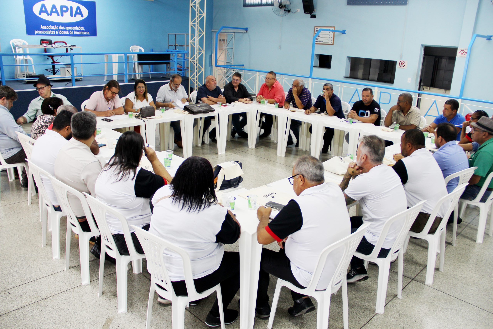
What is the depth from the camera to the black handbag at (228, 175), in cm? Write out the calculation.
Edge pixels: (228, 161), (228, 188)
Physical size across the line of sight ≈ 20.1 cm
Size in pixels = 188 - 161 = 27 px
Focal length ≈ 360 px
Distance from the camera = focal length · physical size / size in pixels = 360 · 20.1 / 27 = 268.0 cm
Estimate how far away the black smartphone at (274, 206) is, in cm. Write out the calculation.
Edge pixels: (265, 203), (282, 208)
Physical size across the line of sight ≈ 11.7 cm
Size in pixels = √((282 - 265)² + (208 - 203)²) = 18 px
Distance from the camera = focal length · physical size / size in pixels = 360 · 11.7 / 18 = 234.0 cm
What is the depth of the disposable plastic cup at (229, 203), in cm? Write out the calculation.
Edge pixels: (230, 195), (230, 210)
Physical size across the line of sight ≈ 9.7 cm
Size in pixels = 210 - 195 = 15 px
Distance from the camera = focal length · physical size / size in pixels = 360 · 9.7 / 15 = 232.8 cm
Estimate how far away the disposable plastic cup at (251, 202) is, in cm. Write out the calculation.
Edge pixels: (252, 194), (252, 209)
Physical size across the line of sight ≈ 10.1 cm
Size in pixels = 209 - 194 = 15 px
Distance from the camera = focal length · physical size / size in pixels = 360 · 10.1 / 15 = 242.4 cm
